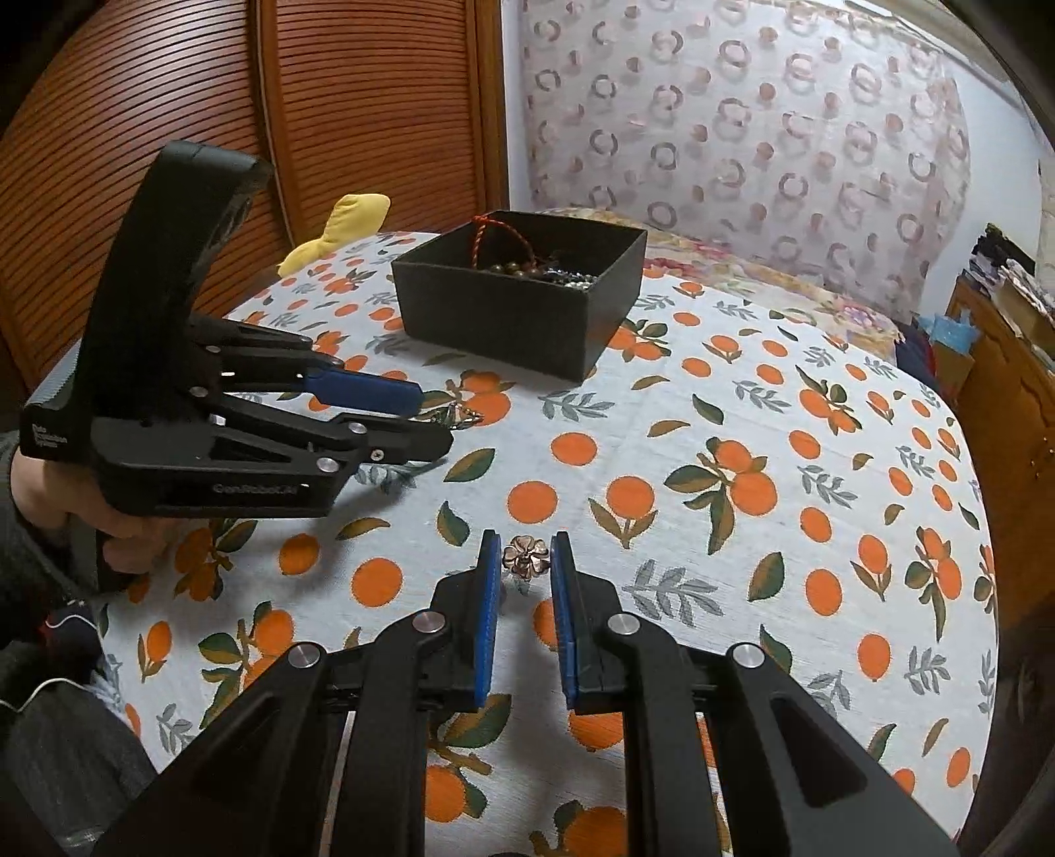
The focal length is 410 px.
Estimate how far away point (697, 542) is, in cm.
15.1
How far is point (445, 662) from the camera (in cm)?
7.2
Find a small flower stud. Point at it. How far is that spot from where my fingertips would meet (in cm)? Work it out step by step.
Where the fingertips would meet: at (528, 557), depth ≈ 12.9 cm
Small flower stud: at (526, 556), depth ≈ 12.6 cm
Forward = object depth − fingertip depth = 12.6 − 12.9 = -0.3 cm
Right of the fingertips ≈ -0.1 cm
Down from the fingertips ≈ -0.1 cm
Distance = √(forward² + right² + down²) = √((-0.3)² + (-0.1)² + (-0.1)²) = 0.3 cm
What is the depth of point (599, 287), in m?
0.191
